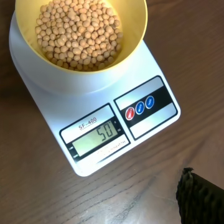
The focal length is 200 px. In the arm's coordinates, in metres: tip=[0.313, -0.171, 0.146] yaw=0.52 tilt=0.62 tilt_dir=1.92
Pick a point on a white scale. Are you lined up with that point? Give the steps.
White scale: pixel (45, 84)
Where the gripper would land if lowered straight down: (74, 160)
Error right in the image ≈ -0.033 m
Error up in the image ≈ 0.080 m
Image right, in the arm's axes = (cos(yaw), sin(yaw)) = (cos(0.52), sin(0.52)) = (0.868, 0.497)
Image up, in the arm's axes = (-sin(yaw), cos(yaw)) = (-0.497, 0.868)
Move = error right × image right + error up × image up = -0.033 × (0.868, 0.497) + 0.080 × (-0.497, 0.868) = (-0.068, 0.053) m
Goal = tip + move = (0.313, -0.171) + (-0.068, 0.053) = (0.245, -0.118) m
Distance to move = √((-0.068)² + 0.053²) = 0.086 m
Lined up (within 0.02 m)? 0.086 ≥ 0.02, so no
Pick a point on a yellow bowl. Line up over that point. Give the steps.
Yellow bowl: pixel (135, 34)
Where the gripper would land if lowered straight down: (74, 160)
Error right in the image ≈ 0.055 m
Error up in the image ≈ 0.124 m
Image right, in the arm's axes = (cos(yaw), sin(yaw)) = (cos(0.52), sin(0.52)) = (0.868, 0.497)
Image up, in the arm's axes = (-sin(yaw), cos(yaw)) = (-0.497, 0.868)
Move = error right × image right + error up × image up = 0.055 × (0.868, 0.497) + 0.124 × (-0.497, 0.868) = (-0.014, 0.135) m
Goal = tip + move = (0.313, -0.171) + (-0.014, 0.135) = (0.299, -0.036) m
Distance to move = √((-0.014)² + 0.135²) = 0.136 m
Lined up to begin with (within 0.02 m)? 0.136 ≥ 0.02, so no
